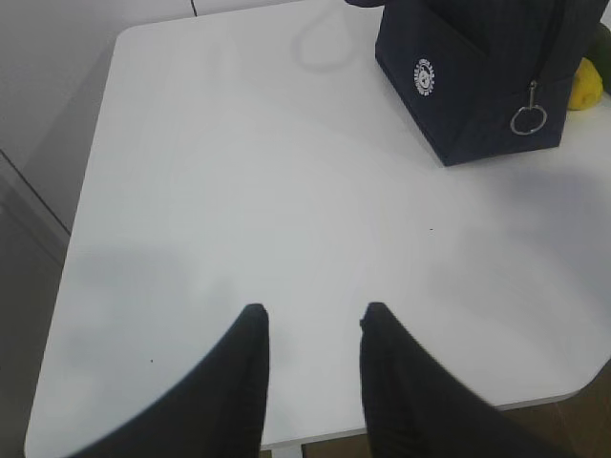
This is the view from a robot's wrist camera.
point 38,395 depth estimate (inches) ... 12.4
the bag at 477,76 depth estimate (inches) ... 13.9
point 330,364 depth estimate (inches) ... 12.2
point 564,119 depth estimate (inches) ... 15.5
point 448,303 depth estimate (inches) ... 13.0
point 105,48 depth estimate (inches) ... 23.7
